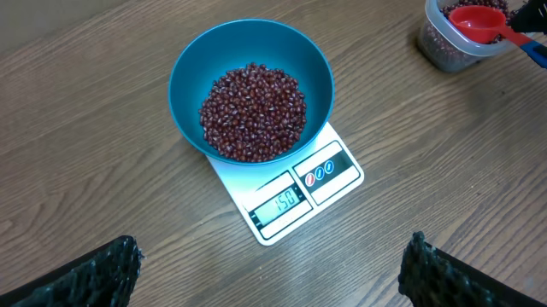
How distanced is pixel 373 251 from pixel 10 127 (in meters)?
0.503

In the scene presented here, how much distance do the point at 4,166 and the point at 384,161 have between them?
1.620ft

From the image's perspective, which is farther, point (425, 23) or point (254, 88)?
point (425, 23)

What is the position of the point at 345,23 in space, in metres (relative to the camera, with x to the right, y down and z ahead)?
(0.111, -0.207, 0.437)

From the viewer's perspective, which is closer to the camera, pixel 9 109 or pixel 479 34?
pixel 479 34

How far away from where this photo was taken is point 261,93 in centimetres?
32.8

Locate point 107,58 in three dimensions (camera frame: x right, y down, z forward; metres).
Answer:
(-0.252, -0.144, 0.412)

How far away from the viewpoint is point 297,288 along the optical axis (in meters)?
0.315

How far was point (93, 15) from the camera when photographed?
0.437 metres

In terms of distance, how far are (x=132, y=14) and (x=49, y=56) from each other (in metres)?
0.137

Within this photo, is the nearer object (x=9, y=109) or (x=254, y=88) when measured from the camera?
(x=254, y=88)

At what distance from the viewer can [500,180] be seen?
0.358 metres

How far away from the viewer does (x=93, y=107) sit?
1.265 feet

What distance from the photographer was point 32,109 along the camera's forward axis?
0.383 m

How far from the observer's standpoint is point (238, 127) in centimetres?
31.8

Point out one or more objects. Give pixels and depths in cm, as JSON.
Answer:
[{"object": "beans", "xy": [253, 111], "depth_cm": 32.1}, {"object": "blue bowl", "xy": [192, 77], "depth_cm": 31.3}, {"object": "white scale", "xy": [329, 170], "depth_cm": 34.1}]

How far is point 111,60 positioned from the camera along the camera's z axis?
0.410 meters

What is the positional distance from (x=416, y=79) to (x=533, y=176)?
196 mm
